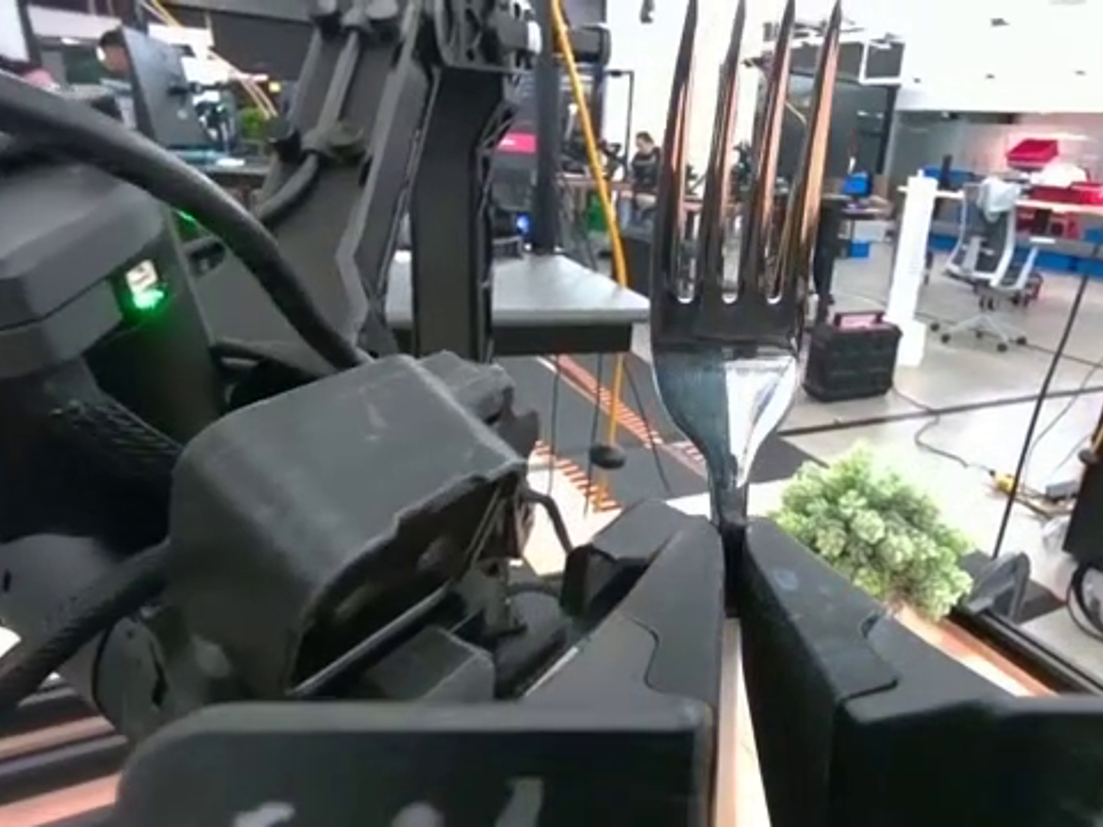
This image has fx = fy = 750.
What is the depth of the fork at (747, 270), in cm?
11.1
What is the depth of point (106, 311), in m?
0.136
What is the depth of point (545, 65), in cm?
78.7
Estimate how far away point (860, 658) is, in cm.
6.6
